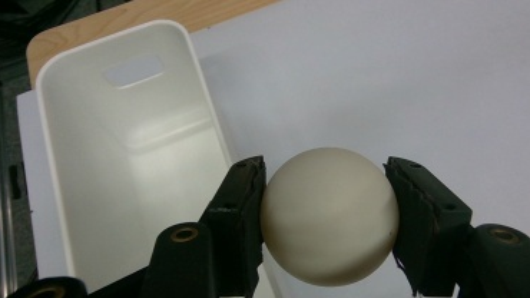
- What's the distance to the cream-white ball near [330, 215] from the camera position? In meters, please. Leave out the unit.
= 0.087
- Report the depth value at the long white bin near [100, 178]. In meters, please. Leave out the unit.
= 0.215
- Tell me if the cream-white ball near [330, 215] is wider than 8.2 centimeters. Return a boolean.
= false
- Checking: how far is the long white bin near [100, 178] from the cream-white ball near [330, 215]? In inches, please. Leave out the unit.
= 7.6
